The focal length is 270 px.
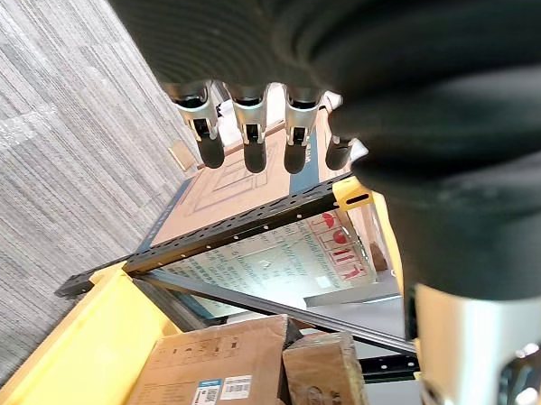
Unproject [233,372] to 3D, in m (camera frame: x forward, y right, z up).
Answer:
(0.366, -0.051, -0.235)

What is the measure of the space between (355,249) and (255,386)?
321mm

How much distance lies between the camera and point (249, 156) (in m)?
0.19

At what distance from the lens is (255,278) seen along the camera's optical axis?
70.4cm

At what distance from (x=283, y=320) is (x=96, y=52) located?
3.310 ft

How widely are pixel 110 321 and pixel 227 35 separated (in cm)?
52.9

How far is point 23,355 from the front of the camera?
499 mm

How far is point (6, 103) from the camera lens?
641mm

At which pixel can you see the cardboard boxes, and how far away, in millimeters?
(219, 385), 360 millimeters

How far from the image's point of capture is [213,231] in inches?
18.14

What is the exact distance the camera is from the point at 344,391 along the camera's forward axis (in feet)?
0.97

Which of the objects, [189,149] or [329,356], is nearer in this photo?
[329,356]

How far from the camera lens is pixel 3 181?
58.0cm

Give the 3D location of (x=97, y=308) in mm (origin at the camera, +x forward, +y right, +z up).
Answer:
(449, -283, -175)

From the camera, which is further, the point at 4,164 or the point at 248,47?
the point at 4,164

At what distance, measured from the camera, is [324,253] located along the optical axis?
1.896ft

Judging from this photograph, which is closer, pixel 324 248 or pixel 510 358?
pixel 510 358
